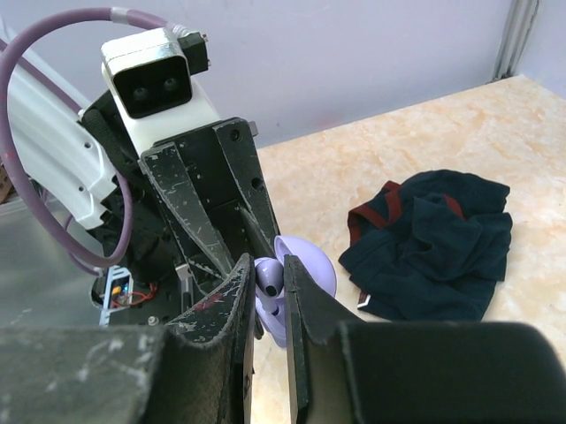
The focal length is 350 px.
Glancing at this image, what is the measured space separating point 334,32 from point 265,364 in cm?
58.2

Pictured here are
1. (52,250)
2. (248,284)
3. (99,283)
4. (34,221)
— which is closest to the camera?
(248,284)

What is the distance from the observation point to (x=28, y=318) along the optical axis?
0.507 meters

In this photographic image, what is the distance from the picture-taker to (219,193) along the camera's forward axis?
22.7 centimetres

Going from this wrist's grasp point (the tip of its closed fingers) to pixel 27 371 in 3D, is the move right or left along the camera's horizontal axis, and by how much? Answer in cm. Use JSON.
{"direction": "left", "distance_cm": 1.9}

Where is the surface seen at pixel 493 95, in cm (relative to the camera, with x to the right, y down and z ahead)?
(42.0, -23.8, 68.6)

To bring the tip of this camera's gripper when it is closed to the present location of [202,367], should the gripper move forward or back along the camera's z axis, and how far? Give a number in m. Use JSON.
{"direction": "back", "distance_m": 0.104}

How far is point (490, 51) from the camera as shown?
0.743 meters

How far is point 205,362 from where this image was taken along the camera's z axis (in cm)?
4.5

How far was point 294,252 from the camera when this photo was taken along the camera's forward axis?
16.5cm

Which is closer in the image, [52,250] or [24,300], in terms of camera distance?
[24,300]

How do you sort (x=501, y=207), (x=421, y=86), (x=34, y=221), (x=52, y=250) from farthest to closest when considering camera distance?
(x=421, y=86) > (x=34, y=221) > (x=52, y=250) > (x=501, y=207)

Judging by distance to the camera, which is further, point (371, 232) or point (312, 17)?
point (312, 17)

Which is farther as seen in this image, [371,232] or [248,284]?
[371,232]

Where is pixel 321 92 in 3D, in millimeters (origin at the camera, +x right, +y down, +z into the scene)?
(81, -257, 724)

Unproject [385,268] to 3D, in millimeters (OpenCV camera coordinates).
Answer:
(124, 66, 421)

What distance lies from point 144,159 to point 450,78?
2.552 feet

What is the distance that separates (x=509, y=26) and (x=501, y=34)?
20mm

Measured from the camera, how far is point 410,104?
2.603 ft

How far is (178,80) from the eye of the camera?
0.653 ft

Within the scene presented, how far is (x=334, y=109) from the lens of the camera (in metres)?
0.760

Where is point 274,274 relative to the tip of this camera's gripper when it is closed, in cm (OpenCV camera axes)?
(0.0, 0.4, -1.0)

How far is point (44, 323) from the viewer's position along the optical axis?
0.495 m

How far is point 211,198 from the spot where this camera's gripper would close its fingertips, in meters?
0.094

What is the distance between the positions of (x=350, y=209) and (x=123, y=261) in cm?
32.5

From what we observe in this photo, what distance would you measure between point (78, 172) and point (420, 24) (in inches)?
26.10

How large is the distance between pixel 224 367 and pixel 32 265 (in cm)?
67.8
